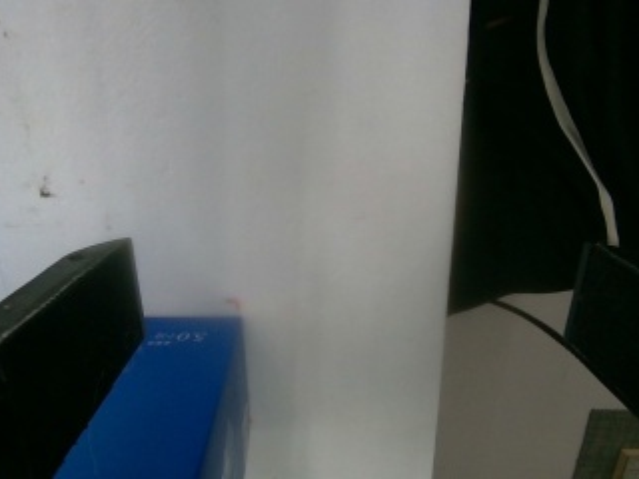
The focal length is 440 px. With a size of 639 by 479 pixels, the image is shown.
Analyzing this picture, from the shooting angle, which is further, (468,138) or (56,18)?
(468,138)

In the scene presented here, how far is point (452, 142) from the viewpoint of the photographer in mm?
266

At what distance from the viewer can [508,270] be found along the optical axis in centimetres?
39.6

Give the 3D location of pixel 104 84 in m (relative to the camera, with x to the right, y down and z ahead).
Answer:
(-0.124, -0.089, 0.247)

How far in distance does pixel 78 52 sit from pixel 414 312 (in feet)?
0.856

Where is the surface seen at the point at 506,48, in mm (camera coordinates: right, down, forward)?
(151, -155, 354)

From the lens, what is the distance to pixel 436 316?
0.301 meters

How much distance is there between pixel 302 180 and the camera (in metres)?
0.268

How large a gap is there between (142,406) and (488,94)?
342mm

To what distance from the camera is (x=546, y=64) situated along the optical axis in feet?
1.106

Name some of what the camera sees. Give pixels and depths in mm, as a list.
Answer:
- blue box (156, 410): 204 mm

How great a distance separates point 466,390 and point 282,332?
0.954 meters

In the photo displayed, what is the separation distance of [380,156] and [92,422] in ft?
0.682

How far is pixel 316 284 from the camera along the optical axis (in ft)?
0.950

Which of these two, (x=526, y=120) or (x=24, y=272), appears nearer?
(x=24, y=272)

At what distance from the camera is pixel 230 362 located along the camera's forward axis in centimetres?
24.6

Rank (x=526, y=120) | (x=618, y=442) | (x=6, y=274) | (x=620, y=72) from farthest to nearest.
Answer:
(x=618, y=442) → (x=526, y=120) → (x=620, y=72) → (x=6, y=274)

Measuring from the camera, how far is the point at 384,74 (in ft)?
0.827
